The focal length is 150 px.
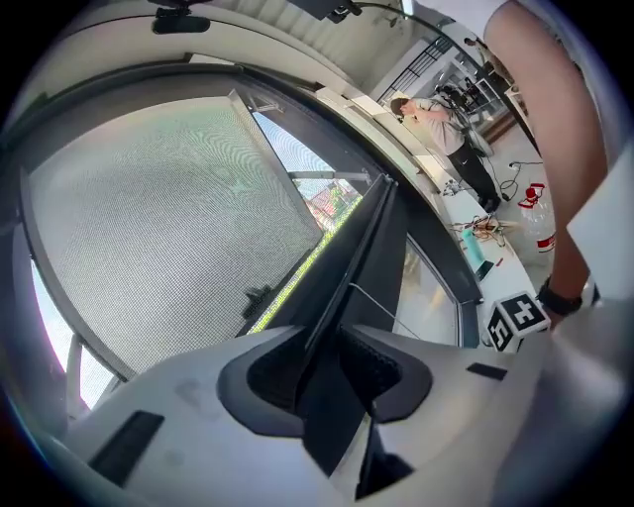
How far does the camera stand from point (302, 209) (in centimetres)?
60.9

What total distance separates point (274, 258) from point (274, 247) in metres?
0.042

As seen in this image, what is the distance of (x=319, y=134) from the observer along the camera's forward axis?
406mm

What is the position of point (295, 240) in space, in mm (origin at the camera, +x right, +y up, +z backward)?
(-92, 53, -578)

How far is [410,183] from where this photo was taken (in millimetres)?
395

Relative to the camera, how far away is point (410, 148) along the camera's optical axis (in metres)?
2.077

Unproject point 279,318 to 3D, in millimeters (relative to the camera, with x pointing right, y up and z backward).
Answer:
(-29, -48, -103)

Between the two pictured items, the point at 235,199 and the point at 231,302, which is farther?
the point at 235,199

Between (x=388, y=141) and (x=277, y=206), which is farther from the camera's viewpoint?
(x=388, y=141)

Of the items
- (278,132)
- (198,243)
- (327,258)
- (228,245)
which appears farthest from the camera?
(278,132)

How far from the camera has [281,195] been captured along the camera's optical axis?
566 millimetres

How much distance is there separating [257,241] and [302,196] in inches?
10.74

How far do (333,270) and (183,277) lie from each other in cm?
39.2

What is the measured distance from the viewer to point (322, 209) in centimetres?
61.1

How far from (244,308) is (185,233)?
0.263 meters

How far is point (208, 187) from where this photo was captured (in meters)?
0.365

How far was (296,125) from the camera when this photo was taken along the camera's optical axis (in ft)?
1.386
